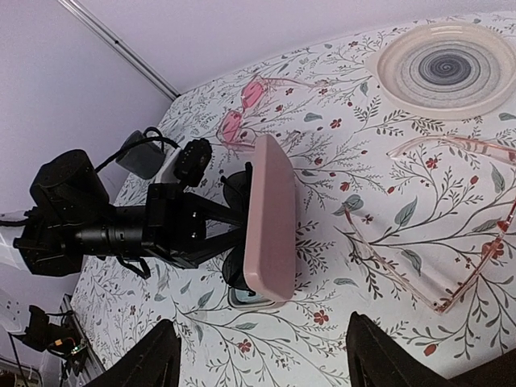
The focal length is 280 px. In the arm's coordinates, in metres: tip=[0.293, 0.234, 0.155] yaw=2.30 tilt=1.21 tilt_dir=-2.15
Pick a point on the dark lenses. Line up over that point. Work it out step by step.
Dark lenses: pixel (235, 275)
Going straight down, the gripper lands at: (367, 348)
Error right in the picture ≈ -0.110 m
Error up in the picture ≈ 0.087 m
Picture right, in the arm's axes = (cos(yaw), sin(yaw)) = (cos(2.30), sin(2.30)) = (-0.666, 0.746)
Picture up, in the arm's axes = (-sin(yaw), cos(yaw)) = (-0.746, -0.666)
Move = error right × picture right + error up × picture up = -0.110 × (-0.666, 0.746) + 0.087 × (-0.746, -0.666) = (0.008, -0.140) m
Goal = tip + move = (0.293, 0.234) + (0.008, -0.140) = (0.301, 0.094) m
Length of the move = √(0.008² + (-0.140)²) = 0.140 m
Lined up already (within 0.02 m)? 0.140 ≥ 0.02, so no
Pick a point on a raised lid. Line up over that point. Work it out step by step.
Raised lid: pixel (268, 218)
Going straight down, the gripper lands at: (367, 348)
Error right in the picture ≈ -0.042 m
Error up in the picture ≈ 0.107 m
Picture right, in the arm's axes = (cos(yaw), sin(yaw)) = (cos(2.30), sin(2.30)) = (-0.666, 0.746)
Picture up, in the arm's axes = (-sin(yaw), cos(yaw)) = (-0.746, -0.666)
Move = error right × picture right + error up × picture up = -0.042 × (-0.666, 0.746) + 0.107 × (-0.746, -0.666) = (-0.052, -0.103) m
Goal = tip + move = (0.293, 0.234) + (-0.052, -0.103) = (0.241, 0.131) m
Length of the move = √((-0.052)² + (-0.103)²) = 0.115 m
Lined up already (within 0.02 m)? 0.115 ≥ 0.02, so no
